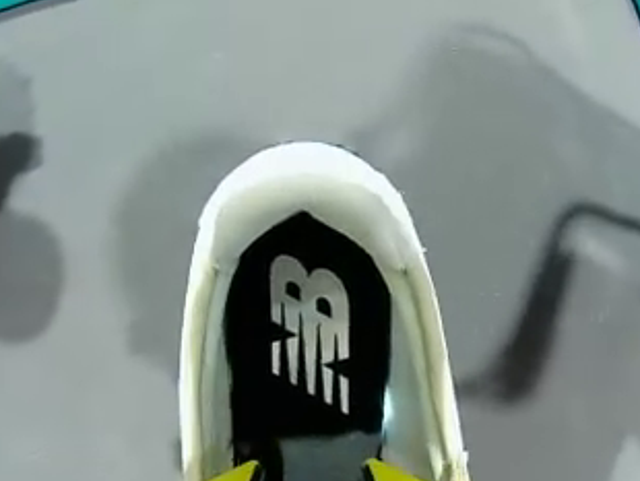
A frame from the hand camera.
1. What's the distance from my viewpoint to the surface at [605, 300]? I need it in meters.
The depth is 0.208 meters.
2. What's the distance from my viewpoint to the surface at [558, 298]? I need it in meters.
The depth is 0.207 meters.
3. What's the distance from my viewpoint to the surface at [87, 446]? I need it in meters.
The depth is 0.188 meters.
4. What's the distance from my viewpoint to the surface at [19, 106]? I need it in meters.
The depth is 0.213 meters.
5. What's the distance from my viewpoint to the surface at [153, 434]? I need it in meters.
The depth is 0.190 meters.
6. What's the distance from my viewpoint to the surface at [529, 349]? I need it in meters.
The depth is 0.202 meters.
